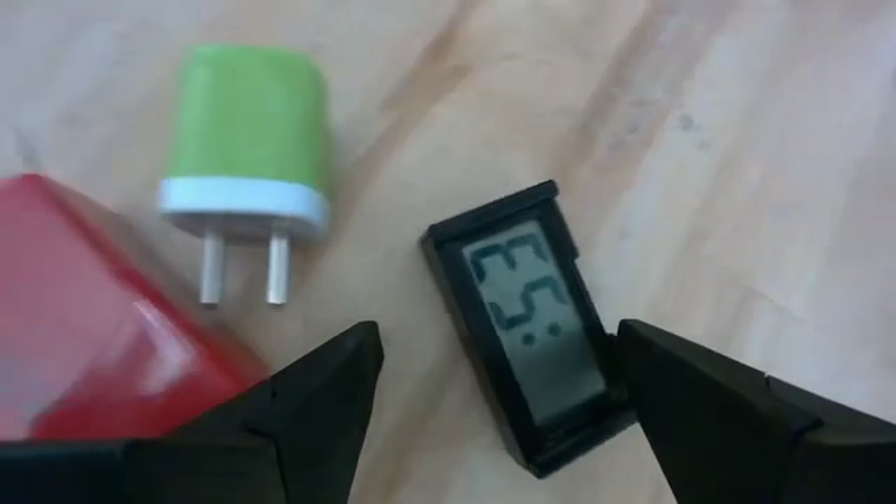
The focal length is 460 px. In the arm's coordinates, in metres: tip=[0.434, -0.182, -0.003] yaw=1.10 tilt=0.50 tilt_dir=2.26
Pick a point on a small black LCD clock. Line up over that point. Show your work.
Small black LCD clock: at (532, 336)
Spot straight below the gripper: (493, 336)
Gap right in the picture ~ 0.007 m
Gap up in the picture ~ 0.000 m
Picture right, in the arm's axes = (cos(yaw), sin(yaw)) = (cos(1.10), sin(1.10)) = (0.454, 0.891)
Picture up, in the arm's axes = (-sin(yaw), cos(yaw)) = (-0.891, 0.454)
Move = gap right * picture right + gap up * picture up = 0.007 * (0.454, 0.891) + 0.000 * (-0.891, 0.454) = (0.003, 0.006) m
Target = tip + move = (0.434, -0.182) + (0.003, 0.006) = (0.437, -0.176) m
Distance to move = sqrt(0.003**2 + 0.006**2) = 0.007 m
Lined up to begin with (within 0.02 m)? 0.007 < 0.02, so yes
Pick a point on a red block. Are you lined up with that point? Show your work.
Red block: at (97, 349)
Spot straight below the gripper: (493, 336)
Gap right in the picture ~ -0.072 m
Gap up in the picture ~ 0.001 m
Picture right, in the arm's axes = (cos(yaw), sin(yaw)) = (cos(1.10), sin(1.10)) = (0.454, 0.891)
Picture up, in the arm's axes = (-sin(yaw), cos(yaw)) = (-0.891, 0.454)
Move = gap right * picture right + gap up * picture up = -0.072 * (0.454, 0.891) + 0.001 * (-0.891, 0.454) = (-0.034, -0.064) m
Target = tip + move = (0.434, -0.182) + (-0.034, -0.064) = (0.400, -0.246) m
Distance to move = sqrt((-0.034)**2 + (-0.064)**2) = 0.072 m
Lined up (within 0.02 m)? 0.072 >= 0.02, so no
